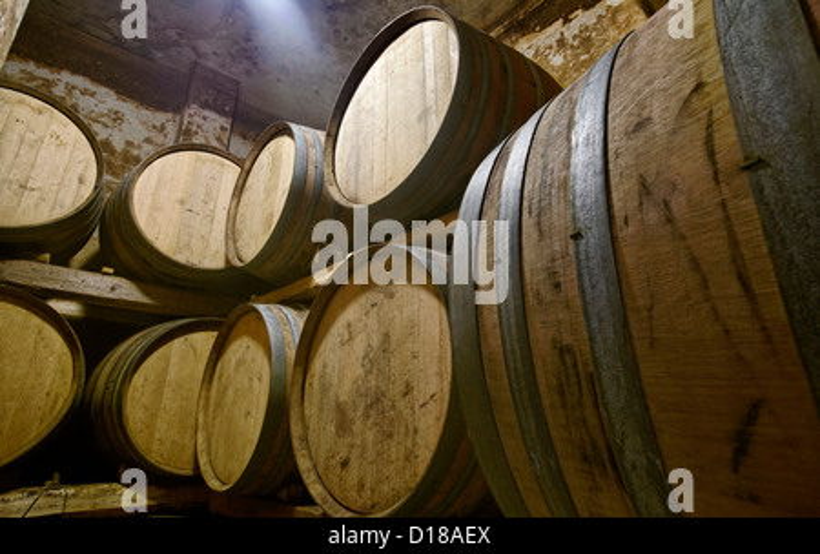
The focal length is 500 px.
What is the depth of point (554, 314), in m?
0.736
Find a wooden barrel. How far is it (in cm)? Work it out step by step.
Position in the image: (381, 398)
Endpoints: (363, 252), (398, 514)
Apparent size = sqrt((398 - 363)^2 + (514 - 252)^2) = 264 px
True size ≈ 61.8 cm
Depth = focal length * true size / apparent size = 500 * 61.8 / 264 = 117.0 cm
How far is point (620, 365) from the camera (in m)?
0.656
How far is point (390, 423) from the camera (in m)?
1.120
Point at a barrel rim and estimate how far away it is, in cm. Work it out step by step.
Position in the image: (447, 427)
Endpoints: (352, 256), (396, 514)
Apparent size = sqrt((396 - 352)^2 + (514 - 256)^2) = 262 px
True size ≈ 52.6 cm
Depth = focal length * true size / apparent size = 500 * 52.6 / 262 = 100.4 cm
